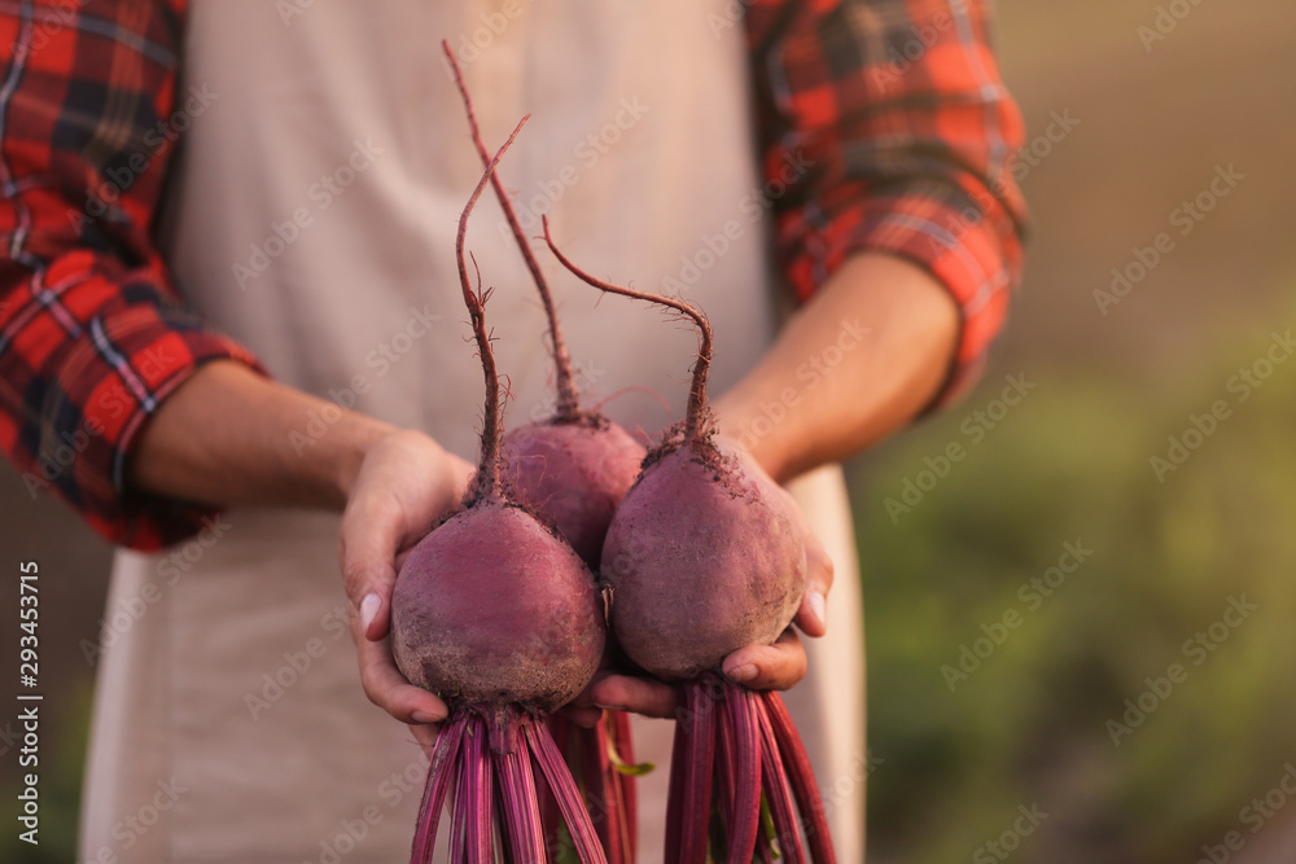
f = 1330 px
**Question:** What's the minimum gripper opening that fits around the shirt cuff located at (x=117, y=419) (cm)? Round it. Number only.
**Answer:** 11

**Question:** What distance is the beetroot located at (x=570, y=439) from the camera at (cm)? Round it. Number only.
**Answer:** 58

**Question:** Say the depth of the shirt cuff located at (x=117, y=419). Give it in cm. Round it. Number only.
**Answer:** 62

